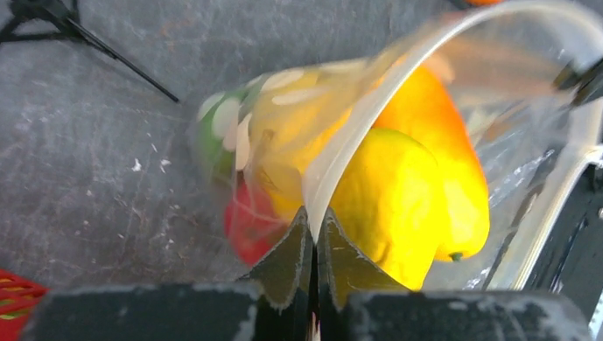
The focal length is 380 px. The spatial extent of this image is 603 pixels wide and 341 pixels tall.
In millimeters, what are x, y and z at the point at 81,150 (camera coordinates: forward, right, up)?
(349, -197, 18)

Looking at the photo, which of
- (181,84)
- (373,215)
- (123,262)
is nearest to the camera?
(373,215)

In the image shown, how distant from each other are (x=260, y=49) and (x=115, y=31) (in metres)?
0.14

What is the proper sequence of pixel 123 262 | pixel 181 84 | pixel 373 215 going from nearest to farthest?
pixel 373 215
pixel 123 262
pixel 181 84

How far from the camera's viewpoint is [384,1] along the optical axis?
15.75 inches

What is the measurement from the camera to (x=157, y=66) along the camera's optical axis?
36.5 centimetres

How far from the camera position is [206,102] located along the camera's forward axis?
36.4 centimetres

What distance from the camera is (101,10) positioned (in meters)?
0.37

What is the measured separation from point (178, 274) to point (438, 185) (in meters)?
0.27

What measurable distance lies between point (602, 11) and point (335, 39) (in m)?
0.34

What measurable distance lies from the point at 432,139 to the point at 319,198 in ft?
0.22

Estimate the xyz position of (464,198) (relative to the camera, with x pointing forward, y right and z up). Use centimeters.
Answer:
(15.4, 6.8, -1.2)

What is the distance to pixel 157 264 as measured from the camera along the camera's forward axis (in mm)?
344

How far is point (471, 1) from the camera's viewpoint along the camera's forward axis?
0.40 meters

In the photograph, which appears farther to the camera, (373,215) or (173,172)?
(173,172)

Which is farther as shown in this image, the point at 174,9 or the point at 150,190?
the point at 174,9

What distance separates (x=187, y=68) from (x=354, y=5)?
0.606 ft

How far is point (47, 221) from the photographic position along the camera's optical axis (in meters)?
0.34

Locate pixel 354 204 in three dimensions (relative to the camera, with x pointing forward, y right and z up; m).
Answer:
(0.145, 0.021, -0.013)

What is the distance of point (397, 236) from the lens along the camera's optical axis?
0.14 m

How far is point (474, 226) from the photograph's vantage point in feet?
0.51

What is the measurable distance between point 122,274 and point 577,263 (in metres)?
0.45

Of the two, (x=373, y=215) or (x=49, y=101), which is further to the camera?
(x=49, y=101)
